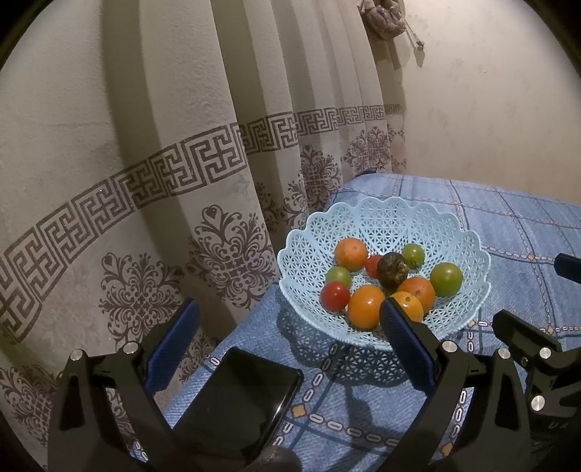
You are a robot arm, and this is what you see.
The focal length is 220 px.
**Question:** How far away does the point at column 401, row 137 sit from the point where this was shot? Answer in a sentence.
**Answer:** In this image, the depth of the point at column 401, row 137 is roughly 35.5 inches.

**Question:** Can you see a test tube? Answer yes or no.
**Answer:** No.

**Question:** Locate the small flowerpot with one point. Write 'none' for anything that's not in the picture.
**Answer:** none

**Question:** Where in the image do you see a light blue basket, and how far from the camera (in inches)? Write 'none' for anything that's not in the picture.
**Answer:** column 385, row 232, 10.9 inches

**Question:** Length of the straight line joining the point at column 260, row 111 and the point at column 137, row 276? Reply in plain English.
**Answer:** Straight-line distance, the point at column 260, row 111 to the point at column 137, row 276: 10.0 inches.

